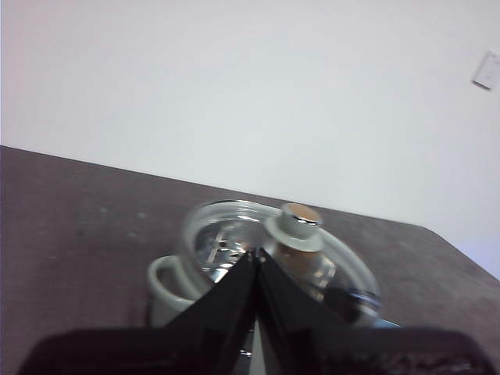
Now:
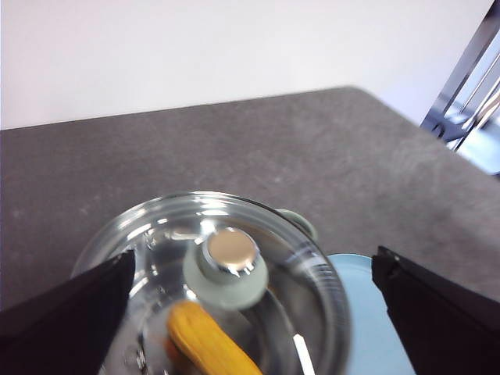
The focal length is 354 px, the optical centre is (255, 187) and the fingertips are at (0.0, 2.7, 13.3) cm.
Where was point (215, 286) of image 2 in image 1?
[286, 234]
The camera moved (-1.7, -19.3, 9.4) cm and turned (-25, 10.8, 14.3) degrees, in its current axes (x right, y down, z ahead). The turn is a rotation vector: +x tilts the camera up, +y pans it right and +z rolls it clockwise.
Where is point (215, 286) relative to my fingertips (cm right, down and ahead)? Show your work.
In image 1: (286, 234)
Lens distortion: small
Without the rotation = (286, 234) rotated by (25, -10.8, -14.3) degrees = (210, 76)
Disparity in y = 76 − 286 = -210 px
Pixels from centre = 76 − 187 = -111 px
Depth = (focal length × move down − pixels from centre × move ahead) / disparity = (354 × (-19.3) − (-111) × 9.4) / (-210) = (-6832.2 − (-1043.4)) / (-210) = -5788.8 / (-210) = 27.6 cm
Right of the camera = (x − centre x) × depth / focal length = (215 − 255) × 27.6 / 354 = -3.1 cm
Down from the camera = (y − centre y) × depth / focal length = (286 − 187) × 27.6 / 354 = 7.7 cm
Offset = (right, down, depth) − fingertips = (-3.1, 7.7, 27.6) − (0.0, 2.7, 13.3) = (-3.1, 5.0, 14.3) cm
Would closing now pinch that exact spot? no
